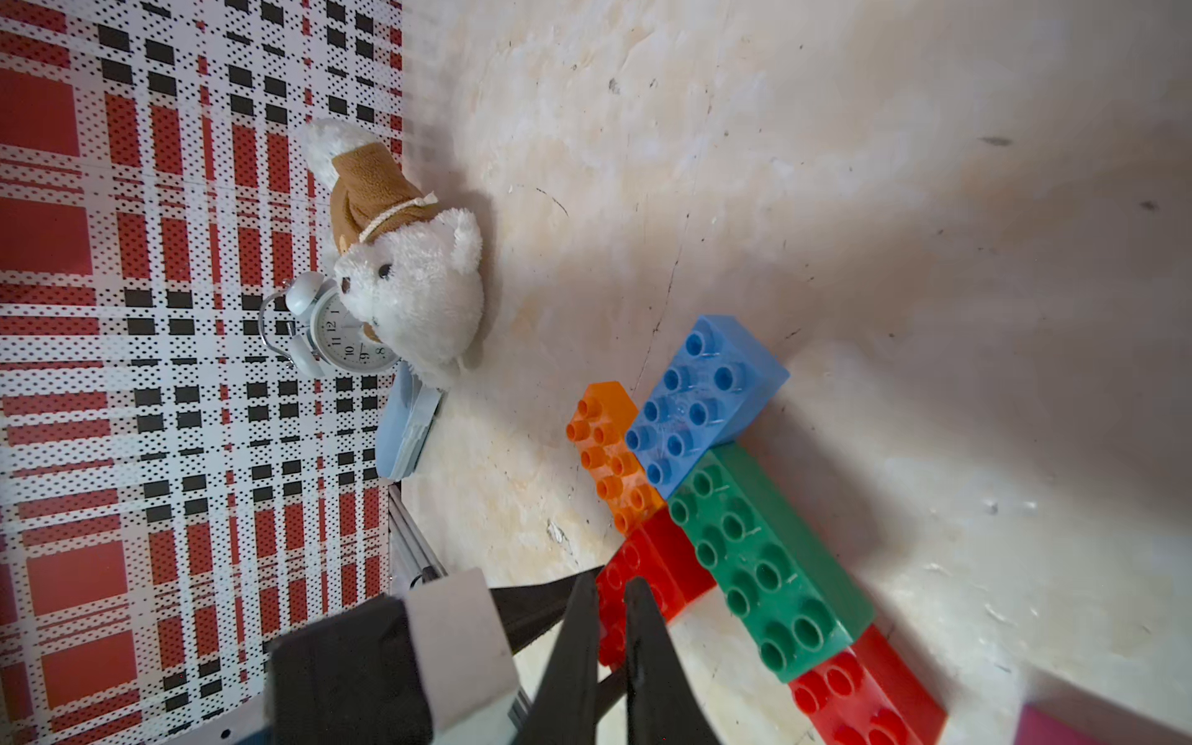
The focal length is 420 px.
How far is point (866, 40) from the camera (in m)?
0.140
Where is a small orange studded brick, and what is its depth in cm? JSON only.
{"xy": [606, 412], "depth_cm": 19.6}
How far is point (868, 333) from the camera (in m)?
0.142
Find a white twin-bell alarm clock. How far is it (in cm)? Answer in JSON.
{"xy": [329, 343], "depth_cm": 48.1}
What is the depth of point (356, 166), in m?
0.356
